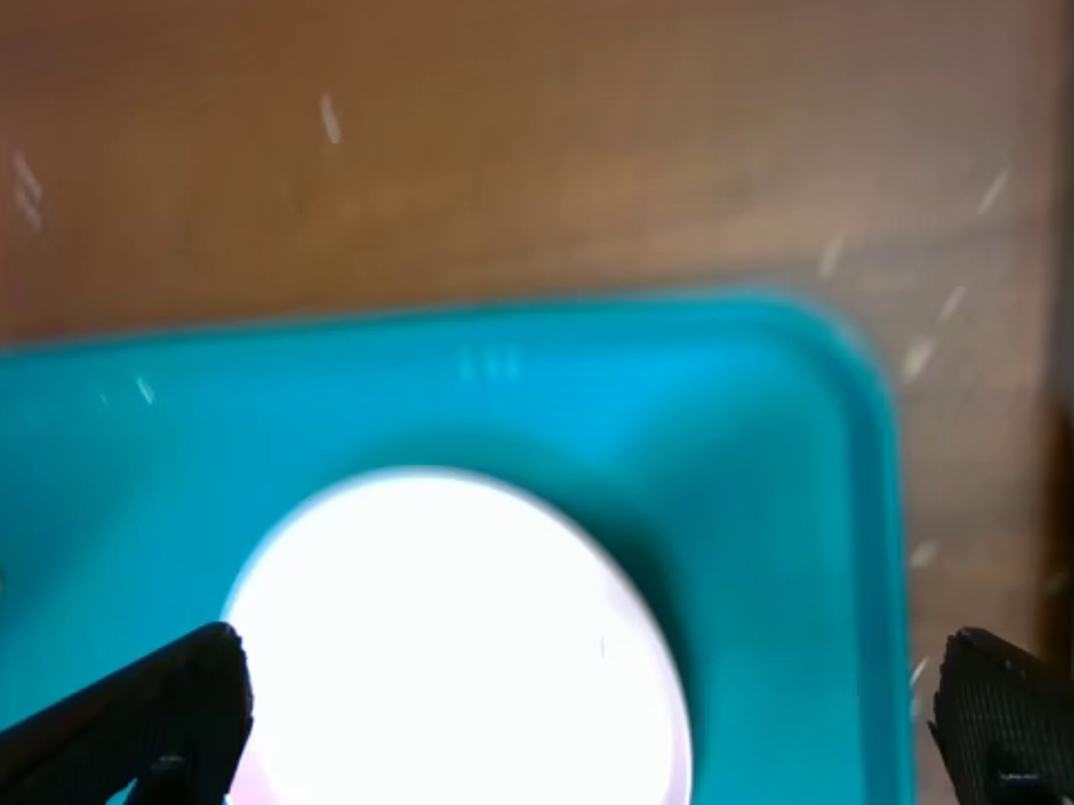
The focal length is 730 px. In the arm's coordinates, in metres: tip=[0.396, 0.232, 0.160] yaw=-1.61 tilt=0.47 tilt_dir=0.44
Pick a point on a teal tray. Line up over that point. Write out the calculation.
Teal tray: at (683, 414)
Going straight down, the gripper lands at: (698, 494)
Error right in the image: about -0.006 m
Error up in the image: about 0.028 m
Image right, in the arm's axes = (cos(yaw), sin(yaw)) = (cos(-1.61), sin(-1.61)) = (-0.039, -0.999)
Image up, in the arm's axes = (-sin(yaw), cos(yaw)) = (0.999, -0.039)
Move = error right * image right + error up * image up = -0.006 * (-0.039, -0.999) + 0.028 * (0.999, -0.039) = (0.028, 0.005) m
New position = tip + move = (0.396, 0.232) + (0.028, 0.005) = (0.424, 0.237) m
Length of the move = sqrt(0.028^2 + 0.005^2) = 0.028 m
Lined up before moving (within 0.02 m)? 0.028 >= 0.02, so no
